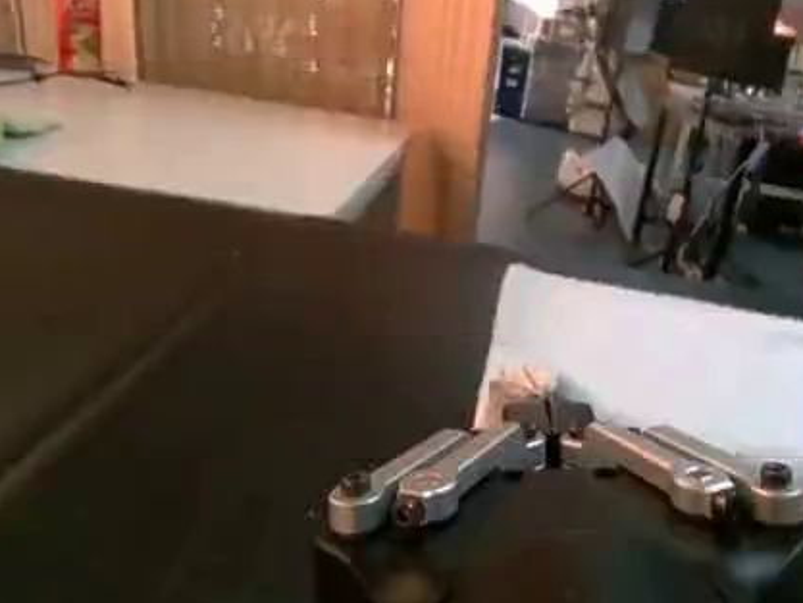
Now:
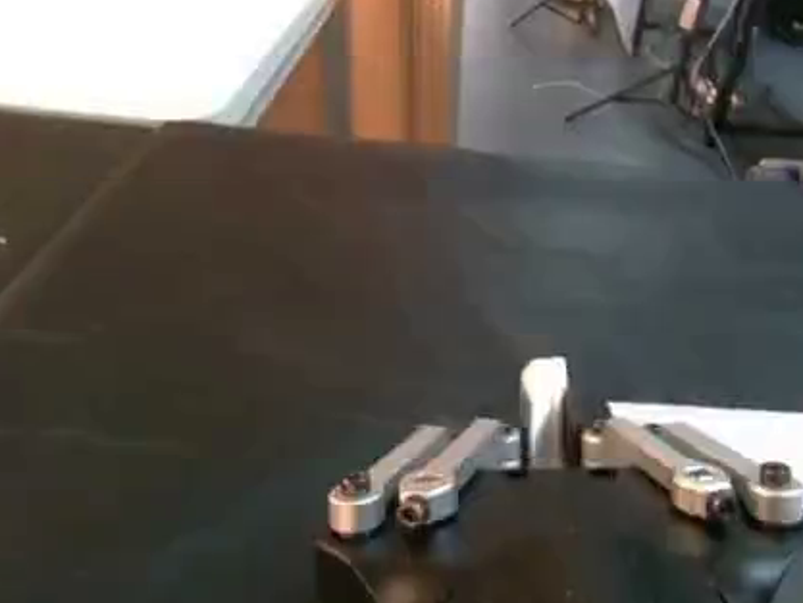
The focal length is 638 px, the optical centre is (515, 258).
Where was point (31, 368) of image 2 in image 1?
[264, 300]
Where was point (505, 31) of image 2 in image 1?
[522, 219]
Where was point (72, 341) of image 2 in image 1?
[279, 293]
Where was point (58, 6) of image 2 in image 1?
[237, 162]
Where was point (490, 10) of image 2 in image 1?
[508, 202]
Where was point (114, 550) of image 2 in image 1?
[311, 353]
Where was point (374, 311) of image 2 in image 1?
[422, 297]
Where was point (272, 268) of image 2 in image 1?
[370, 278]
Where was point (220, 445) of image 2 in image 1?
[351, 331]
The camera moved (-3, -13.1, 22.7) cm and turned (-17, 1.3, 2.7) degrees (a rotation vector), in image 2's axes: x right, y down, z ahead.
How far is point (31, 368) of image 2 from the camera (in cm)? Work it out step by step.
Same point in image 1: (264, 300)
Lens distortion: small
Corrected for the turn = (264, 300) rotated by (17, -1.3, -2.7) degrees = (239, 120)
Shift in y = 120 - 368 = -248 px
Pixels from centre = 120 - 258 = -138 px
Depth = (focal length * move down - pixels from centre * move ahead) / shift = (638 * (-13.1) - (-138) * 22.7) / (-248) = (-8357.8 - (-3132.6)) / (-248) = -5225.2 / (-248) = 21.1 cm
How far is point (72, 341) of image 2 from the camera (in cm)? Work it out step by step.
Same point in image 1: (279, 293)
Lens distortion: small
Corrected for the turn = (279, 293) rotated by (17, -1.3, -2.7) degrees = (253, 112)
Shift in y = 112 - 341 = -229 px
Pixels from centre = 112 - 258 = -146 px
Depth = (focal length * move down - pixels from centre * move ahead) / shift = (638 * (-13.1) - (-146) * 22.7) / (-229) = (-8357.8 - (-3314.2)) / (-229) = -5043.6 / (-229) = 22.0 cm
